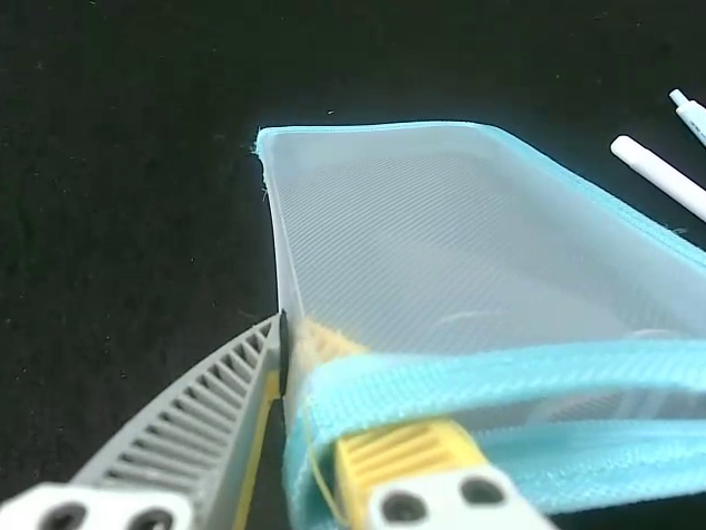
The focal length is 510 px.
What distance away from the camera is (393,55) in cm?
31.7

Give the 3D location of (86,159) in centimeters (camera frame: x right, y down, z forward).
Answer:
(-15.2, -6.0, 28.5)

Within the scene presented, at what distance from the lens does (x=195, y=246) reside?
0.878 feet

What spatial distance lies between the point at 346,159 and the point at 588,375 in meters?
0.179

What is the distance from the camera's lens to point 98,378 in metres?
0.242

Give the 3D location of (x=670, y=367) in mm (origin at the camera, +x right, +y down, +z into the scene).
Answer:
(74, 24, 120)

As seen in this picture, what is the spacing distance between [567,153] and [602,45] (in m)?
0.089

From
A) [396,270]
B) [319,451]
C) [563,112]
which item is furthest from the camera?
[563,112]

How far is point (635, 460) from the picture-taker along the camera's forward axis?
0.387 ft

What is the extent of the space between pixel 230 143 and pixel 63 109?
10.4 cm

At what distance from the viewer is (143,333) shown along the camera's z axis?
0.250 meters

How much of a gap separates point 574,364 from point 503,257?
0.400 feet

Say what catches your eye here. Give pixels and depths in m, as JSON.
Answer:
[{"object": "pouch", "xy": [441, 244], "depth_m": 0.235}]

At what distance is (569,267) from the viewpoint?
0.763 feet

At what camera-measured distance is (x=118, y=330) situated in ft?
0.819

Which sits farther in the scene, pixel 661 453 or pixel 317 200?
pixel 317 200

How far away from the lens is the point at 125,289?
0.258m
